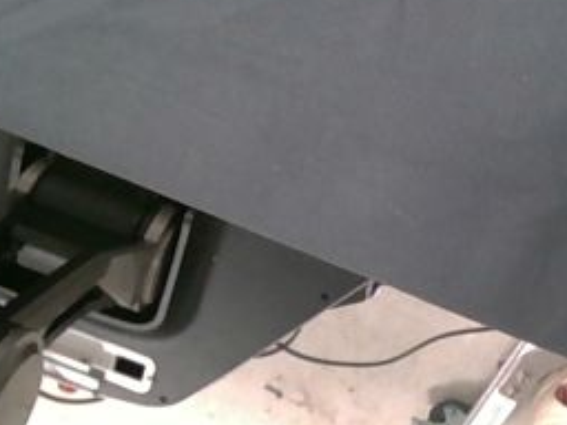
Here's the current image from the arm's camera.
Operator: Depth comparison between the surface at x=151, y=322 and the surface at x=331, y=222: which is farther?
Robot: surface at x=151, y=322
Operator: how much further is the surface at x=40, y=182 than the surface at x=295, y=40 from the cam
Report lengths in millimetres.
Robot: 692
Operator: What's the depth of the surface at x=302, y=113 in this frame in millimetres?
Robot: 276
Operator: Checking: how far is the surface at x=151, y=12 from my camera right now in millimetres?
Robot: 271
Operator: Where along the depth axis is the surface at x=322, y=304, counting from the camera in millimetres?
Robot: 1027
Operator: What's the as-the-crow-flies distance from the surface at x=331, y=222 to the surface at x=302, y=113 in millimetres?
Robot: 40
